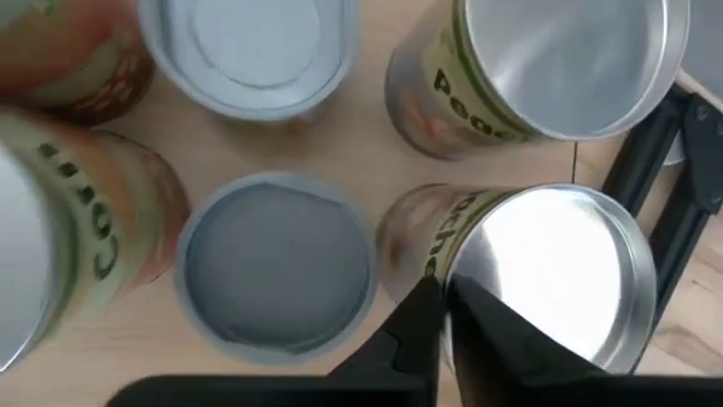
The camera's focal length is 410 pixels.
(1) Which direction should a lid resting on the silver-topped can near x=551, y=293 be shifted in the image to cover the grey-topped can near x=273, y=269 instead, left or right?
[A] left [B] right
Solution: A
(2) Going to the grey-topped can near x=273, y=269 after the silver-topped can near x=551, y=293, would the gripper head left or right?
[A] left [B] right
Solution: A
